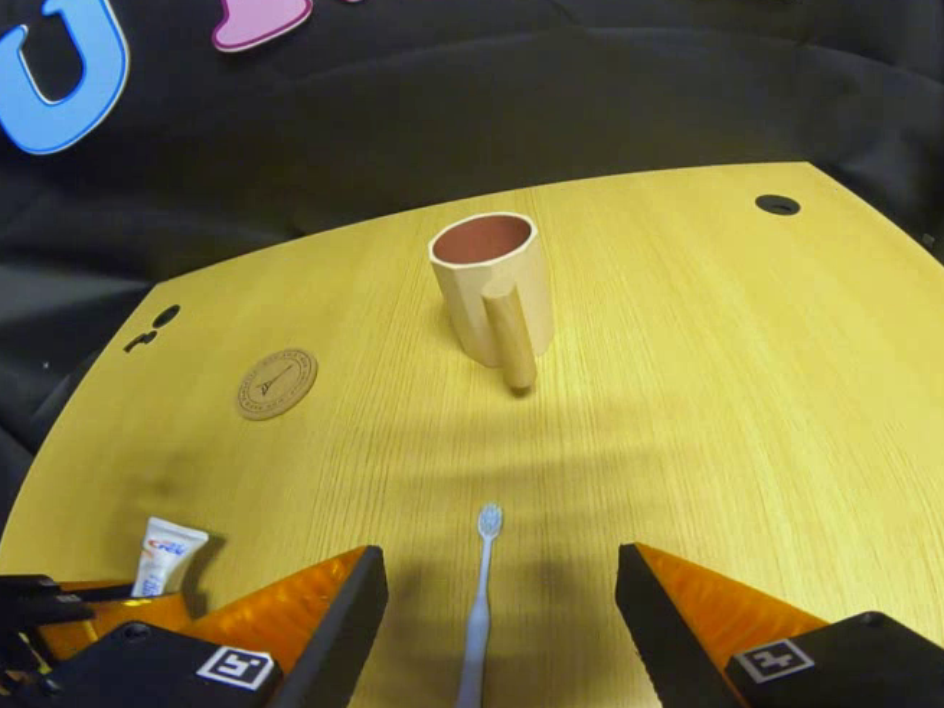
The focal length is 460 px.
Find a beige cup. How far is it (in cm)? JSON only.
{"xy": [487, 247], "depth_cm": 35.8}
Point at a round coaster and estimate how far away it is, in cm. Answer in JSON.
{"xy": [277, 379], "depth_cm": 41.4}
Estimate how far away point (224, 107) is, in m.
0.414
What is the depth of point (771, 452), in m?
0.248
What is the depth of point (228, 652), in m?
0.067
